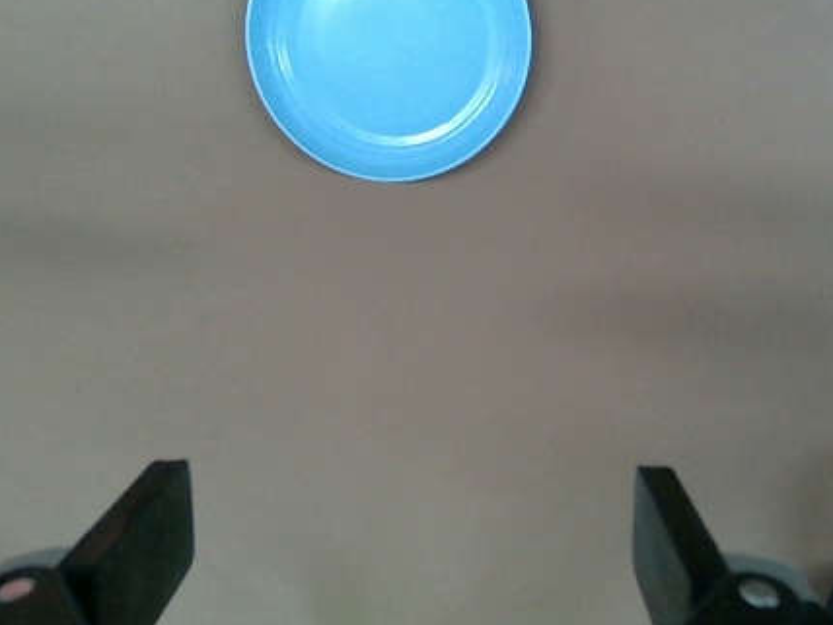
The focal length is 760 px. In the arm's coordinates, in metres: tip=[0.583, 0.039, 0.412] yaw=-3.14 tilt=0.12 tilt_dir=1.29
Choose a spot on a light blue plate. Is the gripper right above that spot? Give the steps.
Light blue plate: pixel (390, 36)
Where the gripper would land: (467, 163)
Gap right in the picture ≈ -0.055 m
Gap up in the picture ≈ 0.094 m
Picture right, in the arm's axes = (cos(yaw), sin(yaw)) = (cos(-3.14), sin(-3.14)) = (-1.000, -0.002)
Picture up, in the arm's axes = (-sin(yaw), cos(yaw)) = (0.002, -1.000)
Move = gap right × picture right + gap up × picture up = -0.055 × (-1.000, -0.002) + 0.094 × (0.002, -1.000) = (0.055, -0.094) m
Target = tip + move = (0.583, 0.039) + (0.055, -0.094) = (0.638, -0.055) m
Length of the move = √(0.055² + (-0.094)²) = 0.109 m
Lined up (within 0.02 m)? 0.109 ≥ 0.02, so no
